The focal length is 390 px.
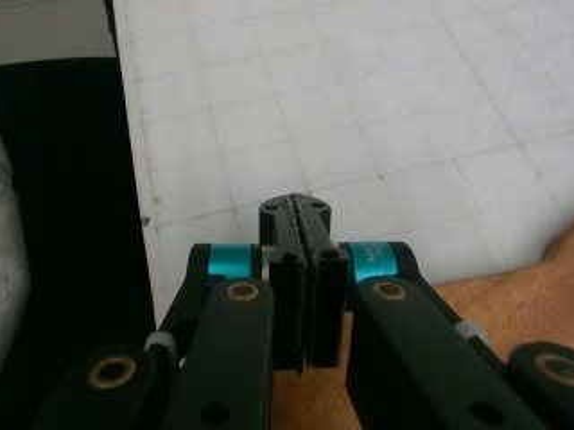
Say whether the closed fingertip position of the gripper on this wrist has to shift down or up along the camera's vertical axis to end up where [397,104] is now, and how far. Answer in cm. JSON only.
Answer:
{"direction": "up", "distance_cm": 4.4}

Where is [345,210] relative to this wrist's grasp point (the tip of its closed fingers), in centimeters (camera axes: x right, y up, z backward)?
(1.9, 0.8, -0.6)

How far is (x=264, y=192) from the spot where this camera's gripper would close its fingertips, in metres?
0.02

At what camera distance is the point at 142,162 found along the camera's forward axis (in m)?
0.12

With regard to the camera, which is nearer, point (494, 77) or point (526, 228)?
point (526, 228)

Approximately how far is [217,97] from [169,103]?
0.056ft

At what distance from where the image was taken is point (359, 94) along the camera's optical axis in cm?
13.7

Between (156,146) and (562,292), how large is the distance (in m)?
0.12

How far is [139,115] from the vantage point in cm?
13.0

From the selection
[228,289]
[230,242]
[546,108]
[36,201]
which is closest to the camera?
[228,289]

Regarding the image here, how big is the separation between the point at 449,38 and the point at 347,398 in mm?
133

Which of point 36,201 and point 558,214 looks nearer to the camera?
point 558,214

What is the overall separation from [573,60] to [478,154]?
5.8 cm

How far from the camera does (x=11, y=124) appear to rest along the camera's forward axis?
0.20 meters

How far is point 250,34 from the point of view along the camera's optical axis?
14.7cm

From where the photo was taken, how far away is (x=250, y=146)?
0.13 meters

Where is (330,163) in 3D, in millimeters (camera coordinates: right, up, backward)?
(14, 16, -125)

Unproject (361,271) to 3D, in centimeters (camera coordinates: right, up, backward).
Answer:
(1.4, -1.1, -7.7)

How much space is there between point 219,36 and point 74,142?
0.11 m

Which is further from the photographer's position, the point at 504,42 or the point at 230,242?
the point at 504,42

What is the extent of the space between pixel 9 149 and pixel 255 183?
155 mm

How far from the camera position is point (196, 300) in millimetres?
73

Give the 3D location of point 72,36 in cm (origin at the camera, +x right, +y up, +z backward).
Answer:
(-58.5, 48.8, -100.8)

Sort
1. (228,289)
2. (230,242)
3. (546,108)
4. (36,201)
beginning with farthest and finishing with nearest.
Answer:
(36,201), (546,108), (230,242), (228,289)

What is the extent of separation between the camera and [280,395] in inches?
3.23

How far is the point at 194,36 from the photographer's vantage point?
5.74 inches

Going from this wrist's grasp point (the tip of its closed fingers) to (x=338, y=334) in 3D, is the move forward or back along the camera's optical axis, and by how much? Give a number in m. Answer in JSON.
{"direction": "back", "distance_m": 0.036}
